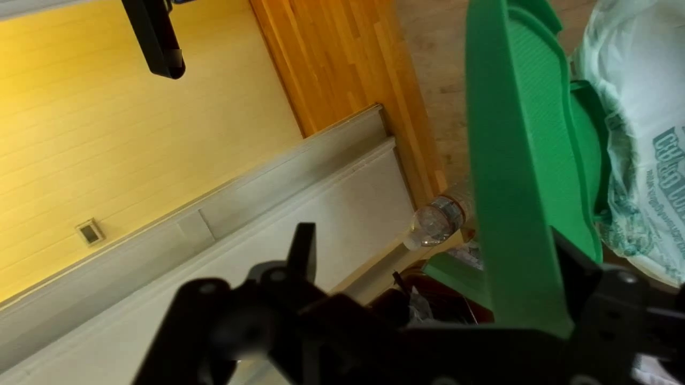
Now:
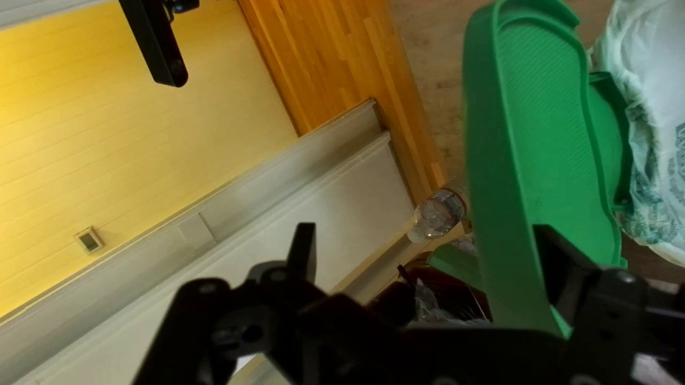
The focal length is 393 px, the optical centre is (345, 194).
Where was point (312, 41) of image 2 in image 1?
[322, 44]
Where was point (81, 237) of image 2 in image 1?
[82, 229]
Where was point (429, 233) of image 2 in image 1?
[426, 240]
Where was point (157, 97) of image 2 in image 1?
[164, 92]
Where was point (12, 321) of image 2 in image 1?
[6, 310]
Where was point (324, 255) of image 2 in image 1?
[323, 258]
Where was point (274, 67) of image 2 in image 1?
[283, 68]
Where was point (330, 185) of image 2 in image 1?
[333, 188]
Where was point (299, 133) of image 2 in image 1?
[305, 135]
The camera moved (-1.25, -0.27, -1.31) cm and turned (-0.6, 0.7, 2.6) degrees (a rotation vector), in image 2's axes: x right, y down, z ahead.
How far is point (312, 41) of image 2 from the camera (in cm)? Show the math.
Same point in image 1: (322, 44)
Lens distortion: small
With the camera's turn undone = (322, 44) rotated by (0.6, -0.7, -2.6) degrees = (310, 40)
Shift in x = 310 - 312 = -2 px, too small to triangulate
Depth by eye ≈ 239.1 cm
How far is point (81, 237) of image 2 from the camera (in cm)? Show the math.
Same point in image 1: (82, 229)
Lens distortion: small
With the camera's turn undone = (82, 229) rotated by (0.6, -0.7, -2.6) degrees = (77, 237)
Shift in x = 77 - 81 = -4 px, too small to triangulate
Depth by eye ≈ 233.3 cm
